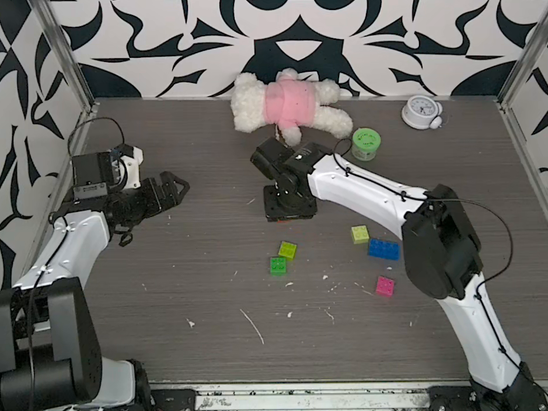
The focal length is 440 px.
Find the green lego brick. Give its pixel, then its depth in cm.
(278, 264), 90.9 cm
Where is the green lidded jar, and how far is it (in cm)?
(367, 142), 107.7 cm
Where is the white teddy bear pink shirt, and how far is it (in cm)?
(289, 103), 109.9 cm
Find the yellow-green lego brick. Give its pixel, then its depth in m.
(360, 233), 0.956 m
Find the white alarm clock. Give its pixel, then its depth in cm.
(421, 111), 116.3 cm
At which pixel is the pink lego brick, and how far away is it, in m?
(386, 286), 0.880 m
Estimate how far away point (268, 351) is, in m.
0.824
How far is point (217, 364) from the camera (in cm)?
81.0
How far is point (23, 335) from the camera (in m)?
0.466
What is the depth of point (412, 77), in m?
1.245
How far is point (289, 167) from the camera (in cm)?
70.1
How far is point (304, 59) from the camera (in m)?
1.182
